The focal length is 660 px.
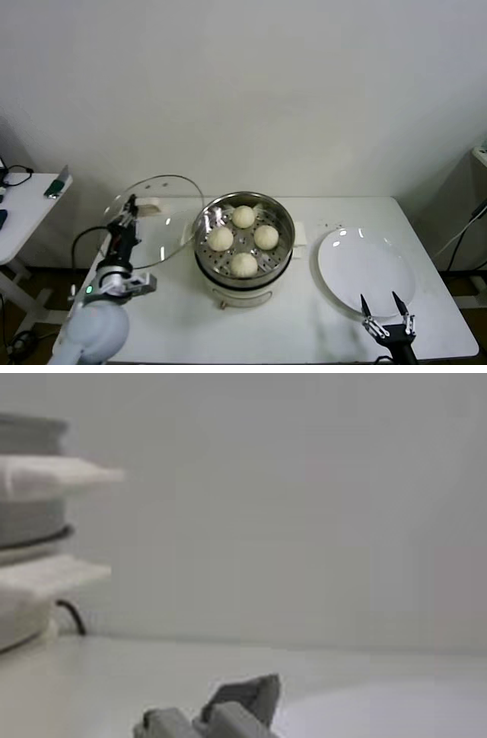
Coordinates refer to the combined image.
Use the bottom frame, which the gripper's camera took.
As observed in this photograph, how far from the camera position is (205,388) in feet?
2.293

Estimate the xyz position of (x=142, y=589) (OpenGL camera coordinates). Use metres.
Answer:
(-0.104, -0.036, -0.754)

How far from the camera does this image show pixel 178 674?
2.097 ft

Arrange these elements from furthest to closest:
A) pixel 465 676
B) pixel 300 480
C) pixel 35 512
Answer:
pixel 300 480 → pixel 465 676 → pixel 35 512

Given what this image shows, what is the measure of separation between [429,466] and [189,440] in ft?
0.827

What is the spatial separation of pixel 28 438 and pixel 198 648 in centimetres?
36.3

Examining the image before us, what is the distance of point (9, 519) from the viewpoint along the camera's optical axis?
393mm

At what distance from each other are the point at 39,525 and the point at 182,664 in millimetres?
284

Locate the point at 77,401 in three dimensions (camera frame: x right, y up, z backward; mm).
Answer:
(-169, 162, -737)

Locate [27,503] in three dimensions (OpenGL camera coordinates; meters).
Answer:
(-0.119, 0.030, -0.406)

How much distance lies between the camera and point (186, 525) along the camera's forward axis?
2.391 feet

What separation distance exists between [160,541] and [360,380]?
27.3 cm

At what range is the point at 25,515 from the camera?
405 mm

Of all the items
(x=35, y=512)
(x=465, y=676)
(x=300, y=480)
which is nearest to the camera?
(x=35, y=512)

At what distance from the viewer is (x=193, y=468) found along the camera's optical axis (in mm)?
716

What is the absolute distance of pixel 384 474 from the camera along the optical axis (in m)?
0.668

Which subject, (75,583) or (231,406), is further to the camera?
(231,406)

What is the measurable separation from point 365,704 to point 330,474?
0.912 ft

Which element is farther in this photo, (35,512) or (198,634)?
(198,634)

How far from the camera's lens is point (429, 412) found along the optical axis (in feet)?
2.120

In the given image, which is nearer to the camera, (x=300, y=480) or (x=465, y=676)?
(x=465, y=676)

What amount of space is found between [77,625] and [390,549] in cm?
35.3

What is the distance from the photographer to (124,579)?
29.79 inches
